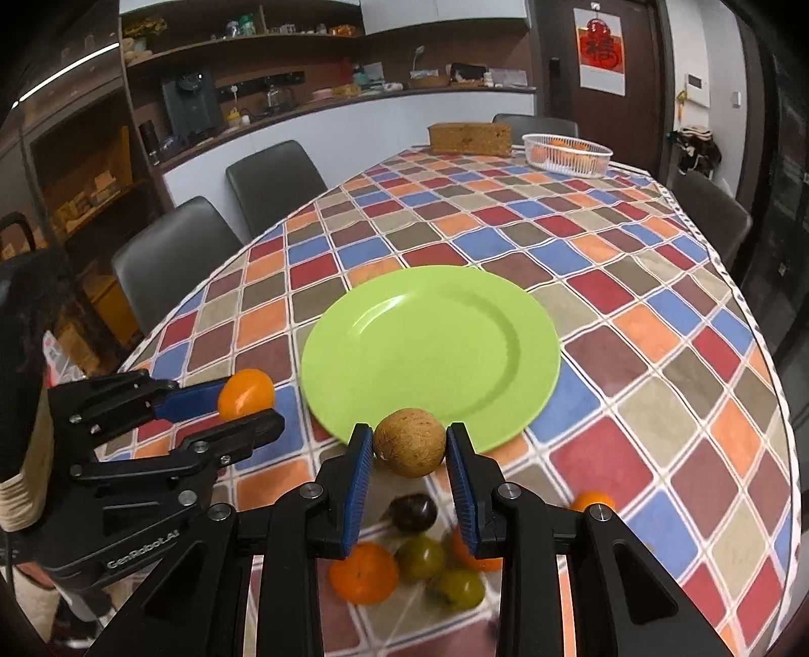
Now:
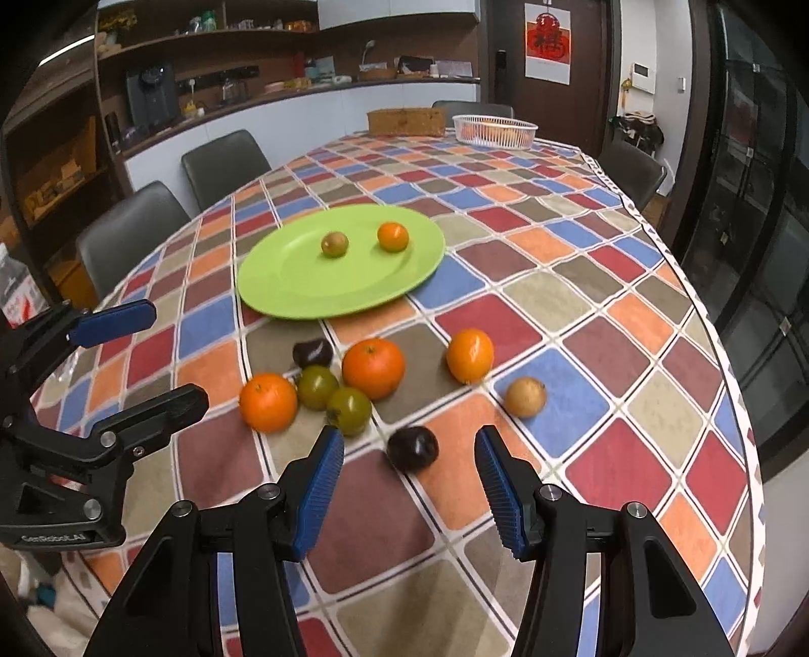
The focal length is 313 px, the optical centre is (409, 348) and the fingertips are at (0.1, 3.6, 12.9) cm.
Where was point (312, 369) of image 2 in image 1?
[419, 543]
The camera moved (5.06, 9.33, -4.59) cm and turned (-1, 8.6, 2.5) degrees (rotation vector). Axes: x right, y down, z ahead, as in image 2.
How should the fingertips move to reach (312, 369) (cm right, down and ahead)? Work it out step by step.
Match in image 1: (419, 543)
Lens distortion: too large to triangulate
Depth ≈ 19.5 cm
Right of the camera ≈ -6.3 cm
Down from the camera ≈ 1.4 cm
From the fingertips = (right, down, depth) − fingertips = (-6.3, 1.4, 19.5) − (0.1, 3.6, 12.9) = (-6.4, -2.2, 6.6) cm
Between the fingers? no
